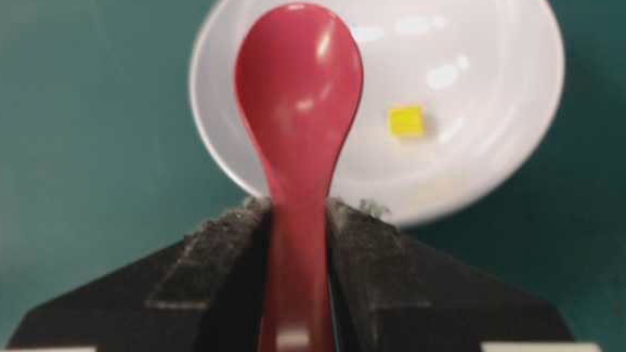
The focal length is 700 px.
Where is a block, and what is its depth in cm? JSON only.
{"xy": [404, 119], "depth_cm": 33.8}
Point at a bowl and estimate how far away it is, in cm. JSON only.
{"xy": [486, 49], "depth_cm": 33.2}
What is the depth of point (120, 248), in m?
0.35
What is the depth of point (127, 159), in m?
0.38
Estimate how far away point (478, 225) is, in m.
0.33
